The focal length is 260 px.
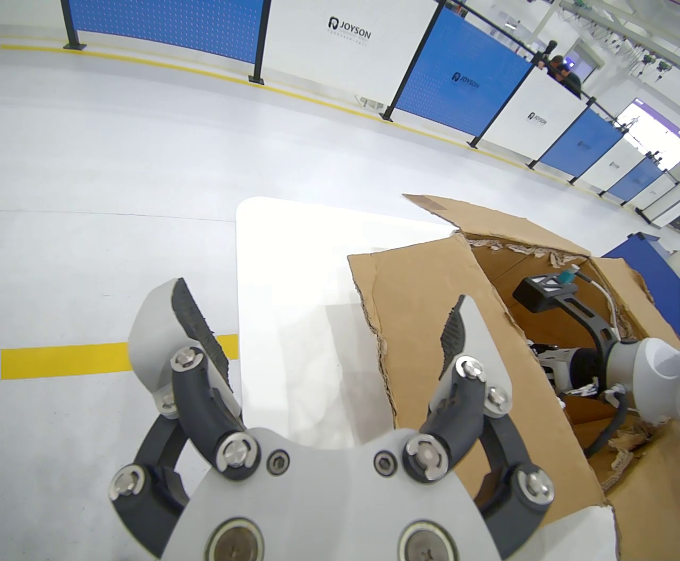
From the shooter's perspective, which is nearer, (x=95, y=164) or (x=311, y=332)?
(x=311, y=332)

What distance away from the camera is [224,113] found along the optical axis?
1.749 m

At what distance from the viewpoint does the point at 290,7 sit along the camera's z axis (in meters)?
1.836

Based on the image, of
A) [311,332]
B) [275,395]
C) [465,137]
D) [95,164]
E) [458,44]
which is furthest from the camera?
[465,137]

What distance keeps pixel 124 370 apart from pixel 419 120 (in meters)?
3.597

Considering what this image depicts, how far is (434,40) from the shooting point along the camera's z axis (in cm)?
223.7

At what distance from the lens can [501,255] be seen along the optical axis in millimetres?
308

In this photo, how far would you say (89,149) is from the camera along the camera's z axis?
3.890 ft

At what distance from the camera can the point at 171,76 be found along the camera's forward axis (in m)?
1.801

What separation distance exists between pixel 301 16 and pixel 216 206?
6.240 feet

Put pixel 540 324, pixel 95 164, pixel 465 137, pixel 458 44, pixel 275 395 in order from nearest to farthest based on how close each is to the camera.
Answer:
pixel 275 395
pixel 540 324
pixel 95 164
pixel 458 44
pixel 465 137

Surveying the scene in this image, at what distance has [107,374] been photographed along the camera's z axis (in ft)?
2.462

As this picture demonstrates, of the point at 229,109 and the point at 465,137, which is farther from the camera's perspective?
the point at 465,137

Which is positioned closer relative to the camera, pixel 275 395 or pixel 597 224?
pixel 275 395

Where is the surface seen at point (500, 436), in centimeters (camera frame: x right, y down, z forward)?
(5.0, 4.4, 7.2)

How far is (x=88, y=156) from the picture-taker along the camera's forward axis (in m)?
1.160

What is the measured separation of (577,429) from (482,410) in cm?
47.4

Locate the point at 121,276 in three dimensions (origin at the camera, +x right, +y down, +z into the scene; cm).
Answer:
(-78.4, -3.6, 92.8)

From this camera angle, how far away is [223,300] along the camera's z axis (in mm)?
1009

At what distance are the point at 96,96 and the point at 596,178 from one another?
7480mm

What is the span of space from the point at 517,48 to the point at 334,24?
208.6 cm

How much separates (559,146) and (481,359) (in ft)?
19.206

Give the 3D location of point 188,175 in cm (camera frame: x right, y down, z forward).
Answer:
(-74.9, -58.7, 131.6)
